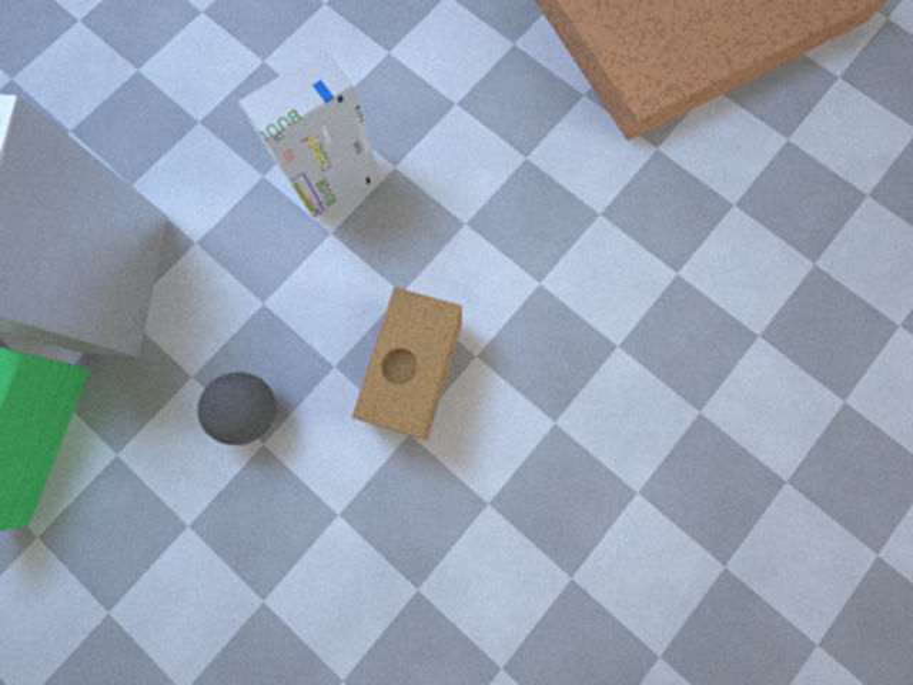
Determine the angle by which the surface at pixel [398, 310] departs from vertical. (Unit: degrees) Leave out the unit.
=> 90
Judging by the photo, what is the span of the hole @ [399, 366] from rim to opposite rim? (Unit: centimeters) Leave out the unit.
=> 1.9
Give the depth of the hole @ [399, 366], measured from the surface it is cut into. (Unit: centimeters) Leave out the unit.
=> 0.6
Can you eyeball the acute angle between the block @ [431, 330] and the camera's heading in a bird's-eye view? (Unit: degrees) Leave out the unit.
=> 19
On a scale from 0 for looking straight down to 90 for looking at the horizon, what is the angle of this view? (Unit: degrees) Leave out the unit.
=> 12
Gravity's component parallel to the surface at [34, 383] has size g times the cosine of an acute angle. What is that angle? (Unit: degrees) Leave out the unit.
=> 0
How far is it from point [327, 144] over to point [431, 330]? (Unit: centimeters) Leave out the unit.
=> 11.1
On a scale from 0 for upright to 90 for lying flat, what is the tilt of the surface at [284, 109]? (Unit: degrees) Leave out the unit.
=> 90
